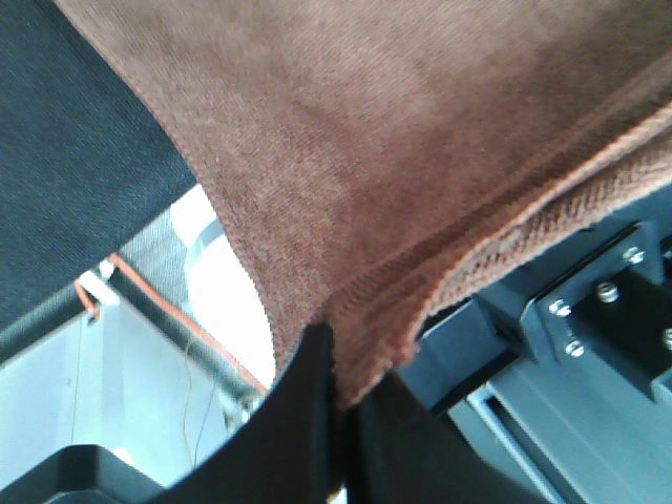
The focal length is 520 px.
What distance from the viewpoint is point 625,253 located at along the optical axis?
0.282 meters

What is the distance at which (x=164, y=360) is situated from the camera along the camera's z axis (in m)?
1.017

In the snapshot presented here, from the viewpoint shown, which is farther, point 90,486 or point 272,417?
point 90,486

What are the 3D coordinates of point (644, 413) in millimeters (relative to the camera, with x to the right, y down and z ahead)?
(196, 116, 330)

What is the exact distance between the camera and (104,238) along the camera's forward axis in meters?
0.220

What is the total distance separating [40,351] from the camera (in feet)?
2.966

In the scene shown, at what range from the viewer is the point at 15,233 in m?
0.203

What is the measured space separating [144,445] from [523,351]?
0.667 meters

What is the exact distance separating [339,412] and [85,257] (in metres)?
0.167

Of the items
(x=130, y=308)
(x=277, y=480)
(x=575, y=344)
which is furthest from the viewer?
(x=130, y=308)

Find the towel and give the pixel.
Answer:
(399, 138)

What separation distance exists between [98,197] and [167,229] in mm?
864

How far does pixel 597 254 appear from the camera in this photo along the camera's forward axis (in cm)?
27.9

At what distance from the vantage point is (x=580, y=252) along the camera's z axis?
286mm

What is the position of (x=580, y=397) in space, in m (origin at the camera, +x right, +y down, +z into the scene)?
(0.167, 0.114, 0.355)

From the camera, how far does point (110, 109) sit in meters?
0.199

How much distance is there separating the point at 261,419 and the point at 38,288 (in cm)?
17.7

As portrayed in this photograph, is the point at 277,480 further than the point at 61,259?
No
